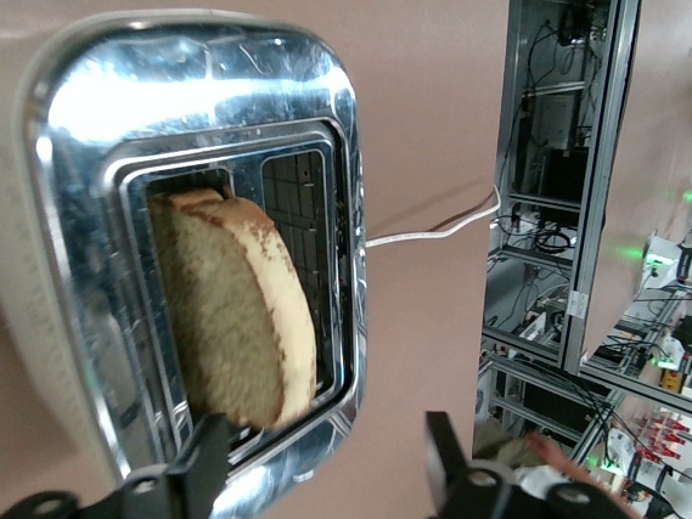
Depth to the bread at pixel (236, 309), please.
Answer:
18.4 cm.
Looking at this photo, is the surface at (459, 457) or the toaster at pixel (82, 124) farther from where the picture was taken?
Answer:
The toaster at pixel (82, 124).
What's the camera's distance to the surface at (31, 215)?
Answer:
15.6 cm.
Guess how far the surface at (679, 259) is from the lens.
Answer:
170.6 cm.
Not the pixel distance, the real one: how far is the surface at (24, 381) from the surface at (679, 259)?
Answer:
201.4 cm.
